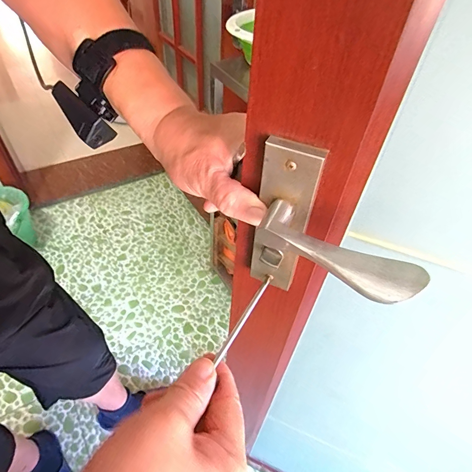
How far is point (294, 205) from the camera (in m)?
0.225
